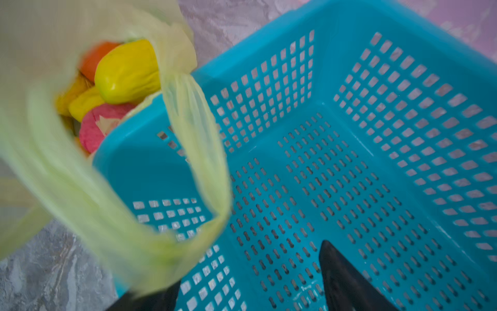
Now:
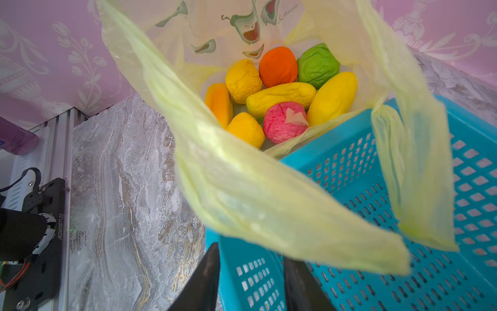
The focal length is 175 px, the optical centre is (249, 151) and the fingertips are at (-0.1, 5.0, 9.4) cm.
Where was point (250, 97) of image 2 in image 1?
[71, 104]
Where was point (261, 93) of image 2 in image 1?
[82, 96]
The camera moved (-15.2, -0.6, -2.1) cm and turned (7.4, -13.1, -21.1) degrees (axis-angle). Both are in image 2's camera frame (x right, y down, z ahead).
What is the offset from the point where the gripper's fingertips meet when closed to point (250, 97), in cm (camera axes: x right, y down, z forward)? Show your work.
Match in image 1: (71, 104)
Lens distortion: small
Without the rotation = (71, 104) rotated by (-7.4, 13.1, 21.1) degrees = (160, 90)
Parallax in x = 160 - 250 = -90 px
Pixels from centre = 160 - 249 = -89 px
Depth = (focal length * move right - pixels from centre * move ahead) / parallax = (175 * (-15.2) - (-89) * (-2.1)) / (-90) = (-2660 - 186.9) / (-90) = -2846.9 / (-90) = 31.6 cm
Right of the camera ≈ 0.1 cm
Down from the camera ≈ -9.2 cm
Offset = (right, down, depth) - fingertips = (0.1, -9.2, 31.6) - (-0.1, 5.0, 9.4) = (0.2, -14.2, 22.2) cm
Between the fingers? no
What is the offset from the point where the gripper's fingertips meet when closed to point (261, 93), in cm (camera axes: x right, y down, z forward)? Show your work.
Match in image 1: (82, 96)
Lens distortion: small
Without the rotation = (82, 96) rotated by (-7.4, 13.1, 21.1) degrees = (170, 87)
Parallax in x = 170 - 261 = -91 px
Pixels from centre = 170 - 249 = -79 px
Depth = (focal length * move right - pixels from centre * move ahead) / parallax = (175 * (-15.2) - (-79) * (-2.1)) / (-91) = (-2660 - 165.9) / (-91) = -2825.9 / (-91) = 31.1 cm
Right of the camera ≈ 2.0 cm
Down from the camera ≈ -9.7 cm
Offset = (right, down, depth) - fingertips = (2.0, -9.7, 31.1) - (-0.1, 5.0, 9.4) = (2.1, -14.7, 21.7) cm
Between the fingers? no
